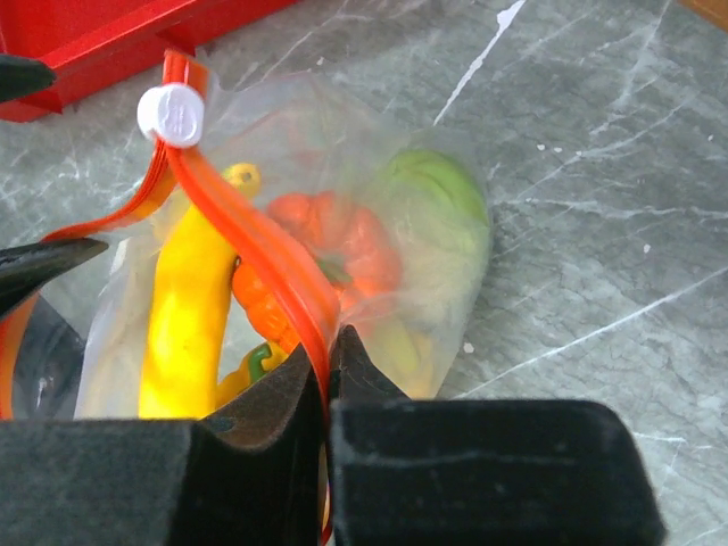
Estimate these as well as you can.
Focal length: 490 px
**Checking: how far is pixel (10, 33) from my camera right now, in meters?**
Around 0.45 meters.

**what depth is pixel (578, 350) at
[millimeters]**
Around 330 millimeters.

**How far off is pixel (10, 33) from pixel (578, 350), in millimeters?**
Around 558 millimeters.

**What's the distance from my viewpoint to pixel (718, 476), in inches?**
Around 12 inches.

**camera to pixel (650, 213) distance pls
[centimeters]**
Around 31 centimeters.

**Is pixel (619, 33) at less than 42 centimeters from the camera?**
Yes.

